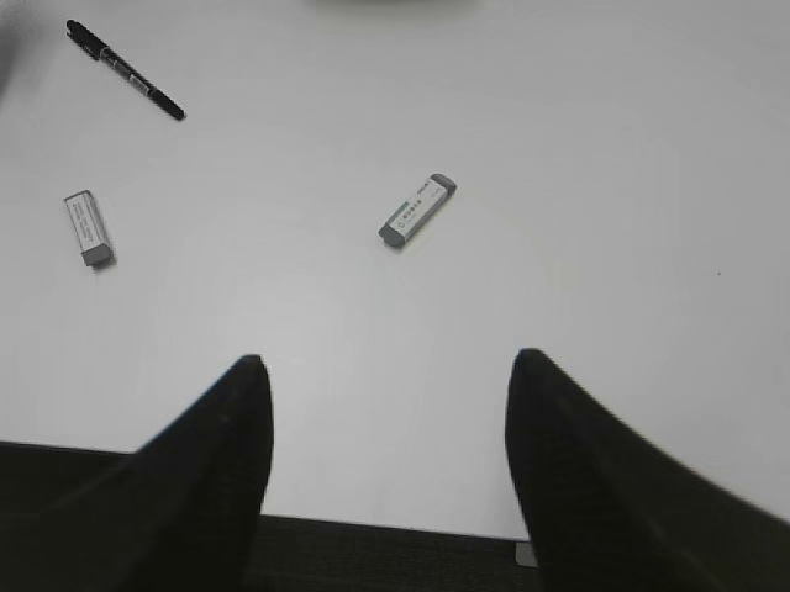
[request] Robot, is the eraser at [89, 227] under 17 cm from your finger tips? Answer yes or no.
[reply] No.
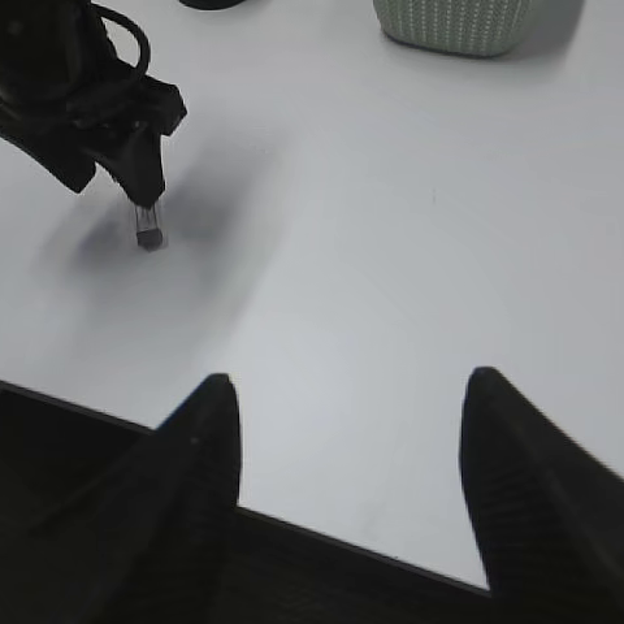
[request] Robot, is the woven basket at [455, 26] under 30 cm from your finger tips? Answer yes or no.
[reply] No.
